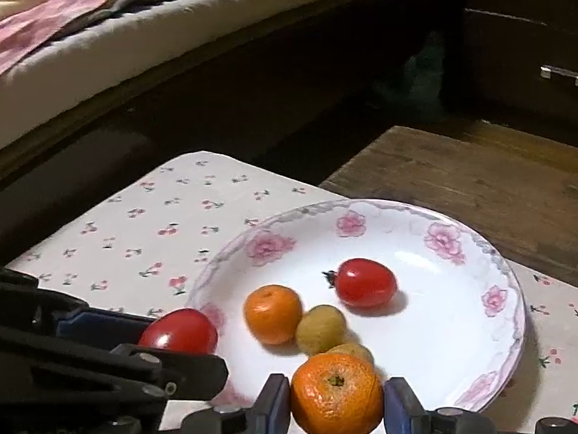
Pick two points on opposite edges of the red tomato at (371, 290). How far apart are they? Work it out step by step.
Actual size ~ 3.6 cm
Endpoints: (338, 269), (390, 302)
Size in pixels = sqrt((390 - 338)**2 + (302 - 269)**2) = 62 px
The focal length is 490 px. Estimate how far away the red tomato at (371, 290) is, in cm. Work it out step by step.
Depth = focal length * actual size / size in pixels = 490 * 3.6 / 62 = 28.5 cm
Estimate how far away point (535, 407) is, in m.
0.236
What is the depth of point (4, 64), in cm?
32.4
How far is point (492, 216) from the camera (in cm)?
37.9
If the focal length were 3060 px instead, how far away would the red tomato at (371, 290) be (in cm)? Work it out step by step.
Depth = focal length * actual size / size in pixels = 3060 * 3.6 / 62 = 177.7 cm
